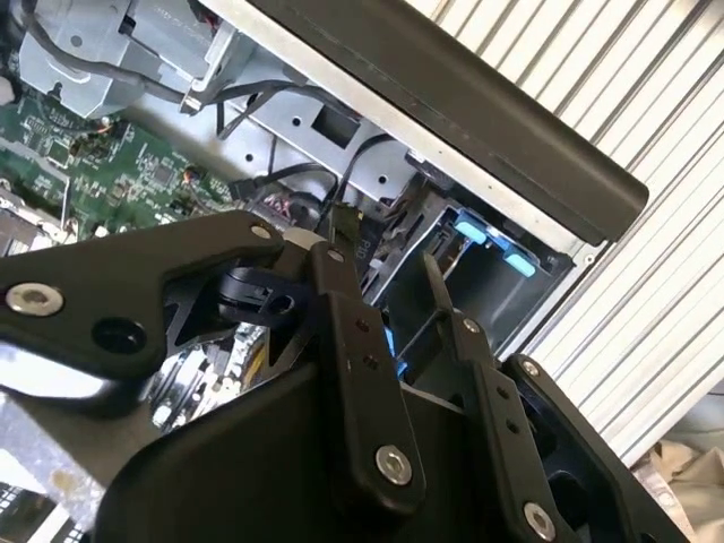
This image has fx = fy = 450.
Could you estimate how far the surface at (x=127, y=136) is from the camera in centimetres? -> About 34.1 cm
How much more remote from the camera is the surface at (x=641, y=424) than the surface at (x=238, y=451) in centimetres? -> About 38.2 cm
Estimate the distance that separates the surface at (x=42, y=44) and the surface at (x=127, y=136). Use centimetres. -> About 11.7 cm
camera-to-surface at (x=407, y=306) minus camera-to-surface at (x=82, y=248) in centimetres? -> About 6.5 cm
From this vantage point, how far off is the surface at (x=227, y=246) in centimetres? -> About 9.5 cm
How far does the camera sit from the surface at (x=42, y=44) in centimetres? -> About 22.6 cm
